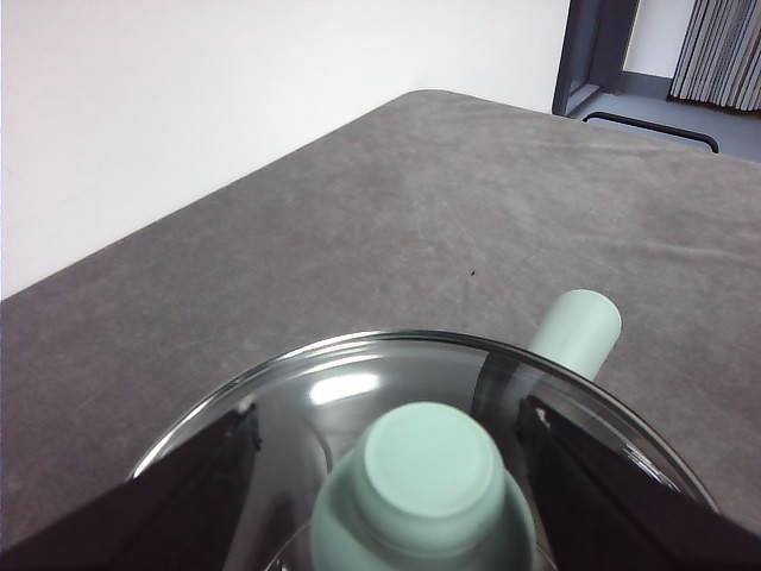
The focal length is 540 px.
what's the side-to-side gap from the fingers to the lid located at (357,394)
Estimate: 12 mm to the left.

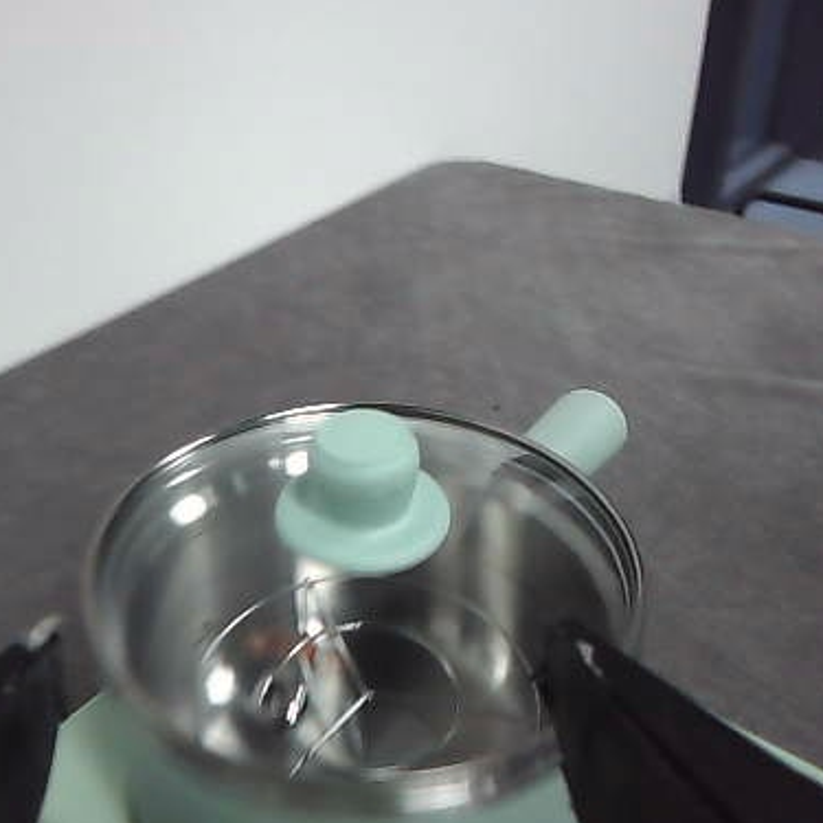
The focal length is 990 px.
what's the side-to-side gap from the fingers to the knob located at (367,497)
Estimate: 15 mm to the right.

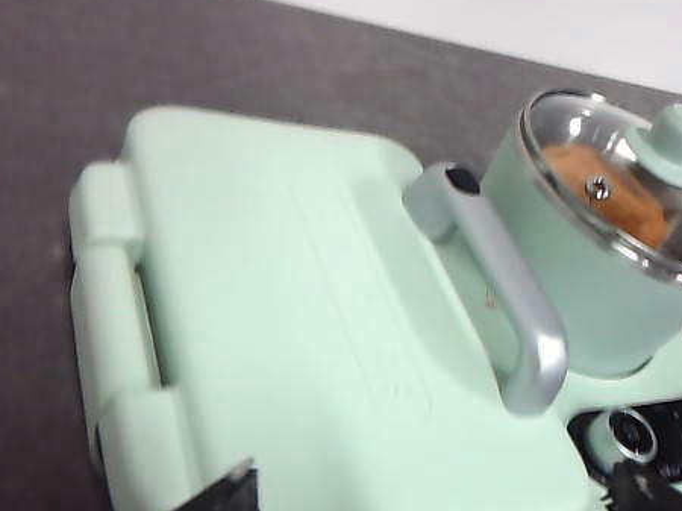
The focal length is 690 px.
what's the side-to-side gap from the fingers to the flat hinged grill plate located at (290,349)
Estimate: 60 mm to the left.

